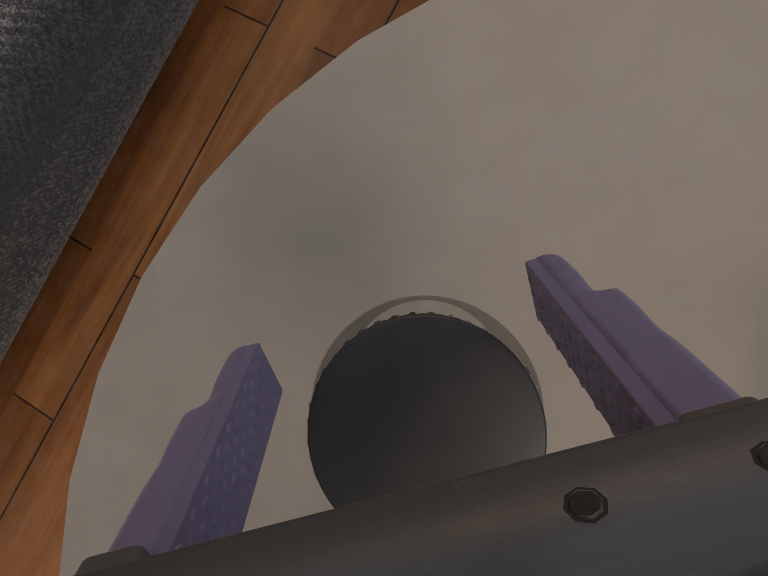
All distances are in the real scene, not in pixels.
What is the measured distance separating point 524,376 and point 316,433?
0.069m

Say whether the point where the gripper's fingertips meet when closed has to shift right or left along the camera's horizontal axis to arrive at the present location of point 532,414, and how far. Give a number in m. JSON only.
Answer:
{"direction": "right", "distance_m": 0.042}

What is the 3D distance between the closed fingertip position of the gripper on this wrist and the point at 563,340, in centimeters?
5.1

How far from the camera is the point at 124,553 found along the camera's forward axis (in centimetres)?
8.3

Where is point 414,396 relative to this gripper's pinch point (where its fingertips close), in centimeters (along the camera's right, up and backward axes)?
(0.6, -2.2, -0.2)

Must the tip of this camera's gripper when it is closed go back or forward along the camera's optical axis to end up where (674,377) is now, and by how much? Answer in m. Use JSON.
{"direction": "back", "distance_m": 0.069}

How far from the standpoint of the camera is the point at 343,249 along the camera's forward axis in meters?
0.298

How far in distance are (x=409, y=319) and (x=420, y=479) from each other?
0.051m

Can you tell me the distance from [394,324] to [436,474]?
0.049 m

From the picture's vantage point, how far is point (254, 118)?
3.487 ft

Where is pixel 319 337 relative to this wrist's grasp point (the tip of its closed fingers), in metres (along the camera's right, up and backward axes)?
(-0.044, -0.017, -0.144)

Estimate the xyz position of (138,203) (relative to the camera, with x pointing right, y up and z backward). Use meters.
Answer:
(-0.553, 0.190, -1.087)

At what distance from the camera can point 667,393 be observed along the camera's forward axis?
0.080 m

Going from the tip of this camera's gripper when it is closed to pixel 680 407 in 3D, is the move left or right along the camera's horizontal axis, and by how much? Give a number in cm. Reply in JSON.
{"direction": "right", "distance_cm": 4.3}

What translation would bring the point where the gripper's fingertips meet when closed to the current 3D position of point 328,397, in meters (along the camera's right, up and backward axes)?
(-0.022, -0.023, -0.004)

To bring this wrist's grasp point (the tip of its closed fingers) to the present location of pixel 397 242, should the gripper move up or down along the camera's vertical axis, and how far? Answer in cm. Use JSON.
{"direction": "up", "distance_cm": 4.1}

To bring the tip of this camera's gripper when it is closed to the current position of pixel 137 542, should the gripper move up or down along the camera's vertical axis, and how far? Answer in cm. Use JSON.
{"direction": "down", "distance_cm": 3.4}

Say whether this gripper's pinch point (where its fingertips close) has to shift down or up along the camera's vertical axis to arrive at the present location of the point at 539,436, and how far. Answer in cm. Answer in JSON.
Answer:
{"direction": "down", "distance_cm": 3.3}

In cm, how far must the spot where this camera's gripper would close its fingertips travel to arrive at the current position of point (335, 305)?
14.8

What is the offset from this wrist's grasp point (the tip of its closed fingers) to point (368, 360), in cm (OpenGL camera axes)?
(-0.9, -1.0, -0.3)
